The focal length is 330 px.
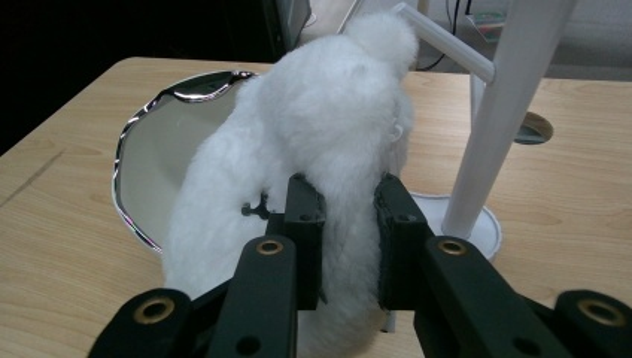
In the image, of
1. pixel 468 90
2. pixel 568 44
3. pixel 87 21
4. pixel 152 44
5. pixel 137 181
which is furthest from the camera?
pixel 568 44

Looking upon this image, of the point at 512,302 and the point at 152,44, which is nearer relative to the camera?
the point at 512,302

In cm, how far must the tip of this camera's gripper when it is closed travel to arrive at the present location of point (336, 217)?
2.5

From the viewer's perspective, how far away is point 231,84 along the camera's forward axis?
0.198 meters

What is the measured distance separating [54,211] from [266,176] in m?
0.305

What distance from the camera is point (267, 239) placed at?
7.2cm

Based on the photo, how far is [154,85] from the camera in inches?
17.25

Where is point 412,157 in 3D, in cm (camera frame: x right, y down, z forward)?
(8.9, -1.9, 29.7)

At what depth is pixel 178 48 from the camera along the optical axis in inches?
53.05

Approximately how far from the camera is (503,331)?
48 millimetres

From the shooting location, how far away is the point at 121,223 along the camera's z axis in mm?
288

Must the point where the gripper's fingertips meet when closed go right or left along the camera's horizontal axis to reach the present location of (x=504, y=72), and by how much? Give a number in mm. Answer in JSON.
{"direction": "right", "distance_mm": 69}

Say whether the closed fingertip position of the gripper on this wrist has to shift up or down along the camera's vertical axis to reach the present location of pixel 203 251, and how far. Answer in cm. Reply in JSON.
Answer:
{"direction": "down", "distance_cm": 1.8}

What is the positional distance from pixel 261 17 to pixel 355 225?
1422mm

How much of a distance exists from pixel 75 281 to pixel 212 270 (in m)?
0.223

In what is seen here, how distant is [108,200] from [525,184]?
37.3 centimetres

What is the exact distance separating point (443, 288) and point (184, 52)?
5.029ft

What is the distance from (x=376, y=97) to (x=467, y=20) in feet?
6.777

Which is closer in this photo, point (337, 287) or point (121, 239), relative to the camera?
point (337, 287)

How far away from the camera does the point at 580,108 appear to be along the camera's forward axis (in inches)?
12.29

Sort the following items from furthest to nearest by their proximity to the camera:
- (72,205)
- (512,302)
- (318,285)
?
(72,205) → (318,285) → (512,302)

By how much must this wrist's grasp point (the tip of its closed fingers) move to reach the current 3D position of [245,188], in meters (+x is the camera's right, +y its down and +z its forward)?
(-0.033, -0.003, 0.001)

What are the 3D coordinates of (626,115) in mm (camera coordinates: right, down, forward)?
(288, -58, 298)

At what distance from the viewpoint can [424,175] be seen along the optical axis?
0.281 metres

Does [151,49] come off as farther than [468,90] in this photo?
Yes

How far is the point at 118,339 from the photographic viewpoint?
50 millimetres

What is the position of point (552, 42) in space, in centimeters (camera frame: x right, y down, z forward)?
(9.0, -5.2, 12.3)
